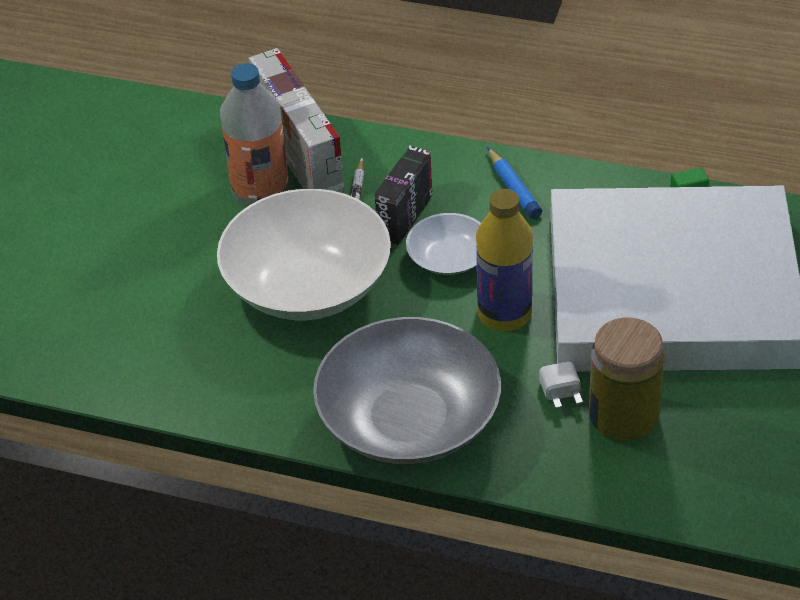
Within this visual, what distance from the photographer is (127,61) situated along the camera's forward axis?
11.283ft

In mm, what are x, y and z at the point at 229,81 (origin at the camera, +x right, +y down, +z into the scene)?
(-311, -399, 3386)

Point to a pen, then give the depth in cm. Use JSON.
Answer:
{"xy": [358, 181], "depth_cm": 212.4}

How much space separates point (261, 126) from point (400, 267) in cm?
21.7

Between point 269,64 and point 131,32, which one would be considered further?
point 131,32

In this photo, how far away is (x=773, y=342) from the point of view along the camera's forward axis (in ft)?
6.18

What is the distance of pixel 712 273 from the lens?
195.1cm

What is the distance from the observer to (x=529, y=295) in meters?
1.95

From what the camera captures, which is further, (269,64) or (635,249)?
(269,64)

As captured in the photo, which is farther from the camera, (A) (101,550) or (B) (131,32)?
(B) (131,32)

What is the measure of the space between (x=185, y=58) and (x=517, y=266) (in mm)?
1673

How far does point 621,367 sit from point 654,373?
3.7cm

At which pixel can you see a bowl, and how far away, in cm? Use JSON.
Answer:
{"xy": [444, 243], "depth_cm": 205.8}

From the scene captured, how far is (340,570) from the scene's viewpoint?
5.281 ft

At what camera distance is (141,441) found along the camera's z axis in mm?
1917

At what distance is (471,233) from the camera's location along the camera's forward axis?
6.748 ft

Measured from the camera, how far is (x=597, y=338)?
180.2 cm

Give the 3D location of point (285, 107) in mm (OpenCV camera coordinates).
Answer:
(-129, -217, 2093)

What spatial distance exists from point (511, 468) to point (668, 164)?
144.2 cm
